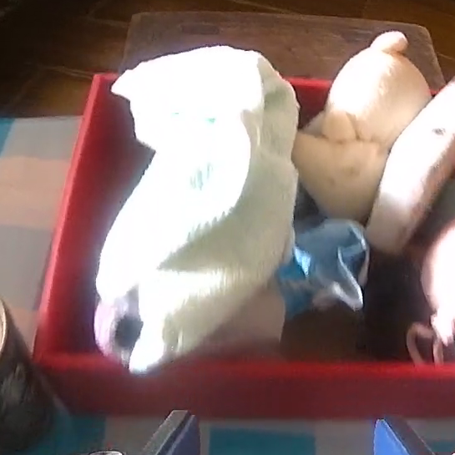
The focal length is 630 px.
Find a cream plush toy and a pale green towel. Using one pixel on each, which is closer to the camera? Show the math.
Cream plush toy: at (376, 113), depth ≈ 30.3 cm
Pale green towel: at (208, 203), depth ≈ 24.9 cm
Compare the depths: 24.9 < 30.3
Answer: pale green towel
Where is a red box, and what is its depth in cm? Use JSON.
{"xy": [292, 384], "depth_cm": 27.3}
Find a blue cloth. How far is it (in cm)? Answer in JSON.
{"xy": [326, 262], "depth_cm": 27.2}
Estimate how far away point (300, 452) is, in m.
0.314
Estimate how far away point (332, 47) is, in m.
0.503
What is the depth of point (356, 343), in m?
0.313
